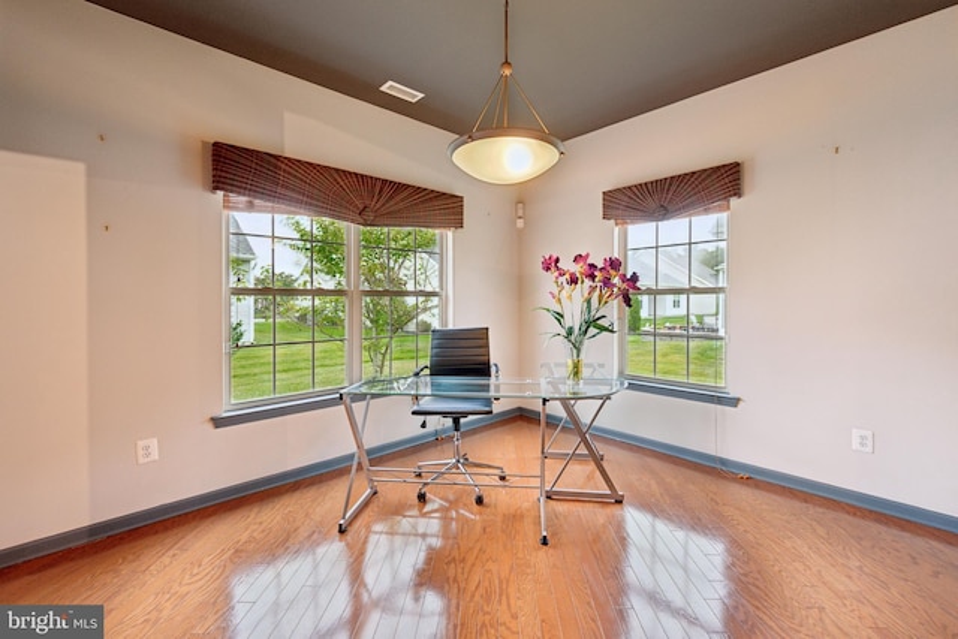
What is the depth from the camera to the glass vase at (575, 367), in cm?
252.0
